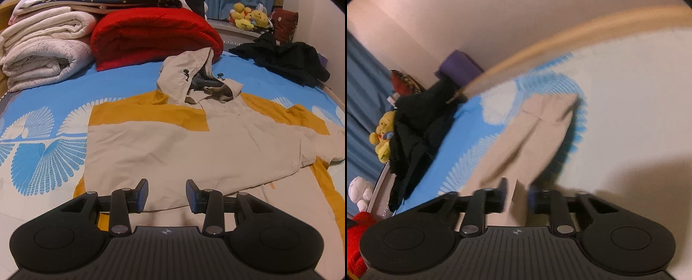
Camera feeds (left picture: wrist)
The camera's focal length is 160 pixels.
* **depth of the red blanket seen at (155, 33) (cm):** 50.3
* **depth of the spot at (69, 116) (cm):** 38.9
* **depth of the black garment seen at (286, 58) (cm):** 64.9
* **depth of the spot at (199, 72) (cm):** 47.8
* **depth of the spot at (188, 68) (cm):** 44.5
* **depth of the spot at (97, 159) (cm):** 26.4
